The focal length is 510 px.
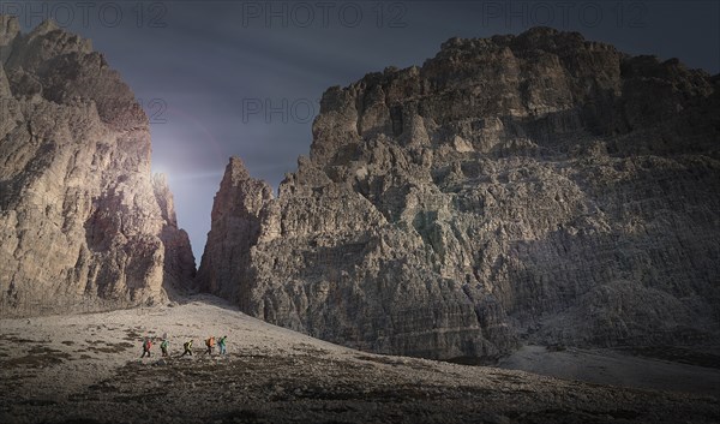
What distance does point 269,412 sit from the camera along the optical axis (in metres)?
25.9

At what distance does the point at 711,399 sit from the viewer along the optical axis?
42250 mm

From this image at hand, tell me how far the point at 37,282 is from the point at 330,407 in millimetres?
69166

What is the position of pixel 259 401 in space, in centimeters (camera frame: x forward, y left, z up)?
(2942, 575, -1087)

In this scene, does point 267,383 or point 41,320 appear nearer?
point 267,383

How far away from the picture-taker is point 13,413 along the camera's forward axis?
2312cm

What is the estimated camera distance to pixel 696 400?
4053cm

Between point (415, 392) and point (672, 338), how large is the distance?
62888 millimetres

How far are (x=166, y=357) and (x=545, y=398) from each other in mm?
34964

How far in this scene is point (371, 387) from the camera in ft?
125

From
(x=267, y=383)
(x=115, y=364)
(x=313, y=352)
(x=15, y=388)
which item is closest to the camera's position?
(x=15, y=388)

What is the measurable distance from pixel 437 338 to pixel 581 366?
20.4 m

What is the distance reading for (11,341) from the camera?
5250 centimetres

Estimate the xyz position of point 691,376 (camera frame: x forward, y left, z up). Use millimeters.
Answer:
(64812, -41922, -20771)

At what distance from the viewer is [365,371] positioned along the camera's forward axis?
162ft

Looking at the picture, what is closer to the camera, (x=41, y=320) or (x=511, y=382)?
(x=511, y=382)

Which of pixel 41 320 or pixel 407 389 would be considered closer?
pixel 407 389

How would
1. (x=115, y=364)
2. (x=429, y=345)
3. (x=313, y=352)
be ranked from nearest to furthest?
1. (x=115, y=364)
2. (x=313, y=352)
3. (x=429, y=345)

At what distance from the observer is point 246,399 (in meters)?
30.2

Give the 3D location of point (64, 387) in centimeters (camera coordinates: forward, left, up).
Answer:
(3284, 1894, -1122)

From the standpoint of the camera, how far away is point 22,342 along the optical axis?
52844 millimetres

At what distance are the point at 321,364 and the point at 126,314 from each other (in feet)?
128

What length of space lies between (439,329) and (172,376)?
48245 millimetres
